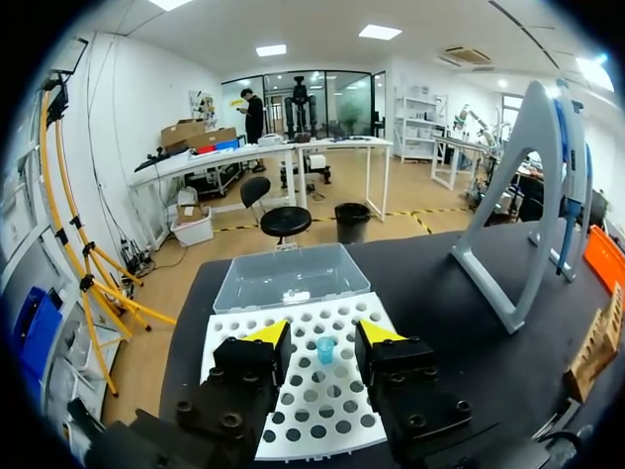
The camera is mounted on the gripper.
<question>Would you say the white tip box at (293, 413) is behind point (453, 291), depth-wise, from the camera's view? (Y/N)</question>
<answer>N</answer>
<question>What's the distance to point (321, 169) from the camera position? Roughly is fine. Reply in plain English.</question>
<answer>Seen from the camera, point (321, 169) lies at a depth of 289 centimetres.</answer>
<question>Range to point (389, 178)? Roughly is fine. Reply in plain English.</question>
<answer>Along the camera's viewing axis, point (389, 178) is 301 centimetres out.</answer>
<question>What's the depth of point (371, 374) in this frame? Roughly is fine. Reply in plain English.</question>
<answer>From the lens, point (371, 374) is about 7 centimetres away.</answer>
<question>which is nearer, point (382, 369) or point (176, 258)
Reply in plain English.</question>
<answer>In the depth comparison of point (382, 369) and point (176, 258), the closer one is point (382, 369).</answer>
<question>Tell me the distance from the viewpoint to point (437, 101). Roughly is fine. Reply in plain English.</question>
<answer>As far as I can tell, point (437, 101) is 340 centimetres from the camera.</answer>
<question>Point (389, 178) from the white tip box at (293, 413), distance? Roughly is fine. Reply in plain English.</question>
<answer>The vector from point (389, 178) to the white tip box at (293, 413) has a length of 331 centimetres.</answer>
